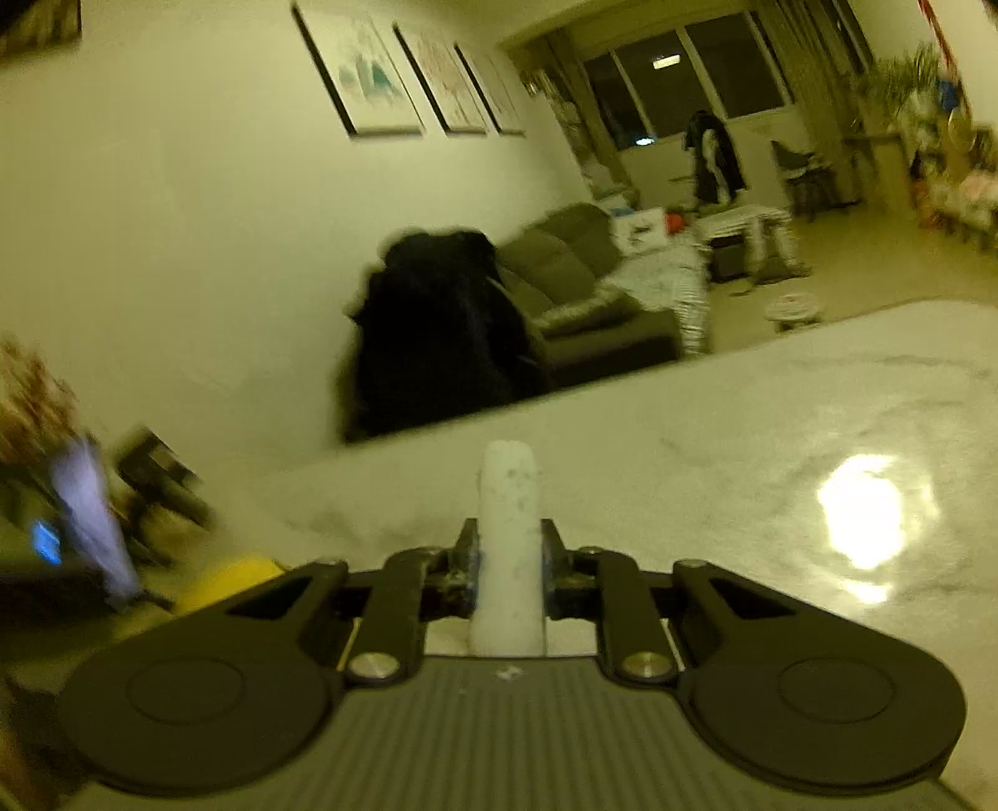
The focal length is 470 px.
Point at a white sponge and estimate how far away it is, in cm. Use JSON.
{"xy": [509, 530], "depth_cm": 9.9}
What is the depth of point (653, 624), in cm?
6.4
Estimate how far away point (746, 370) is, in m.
0.288
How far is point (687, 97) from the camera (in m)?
3.773
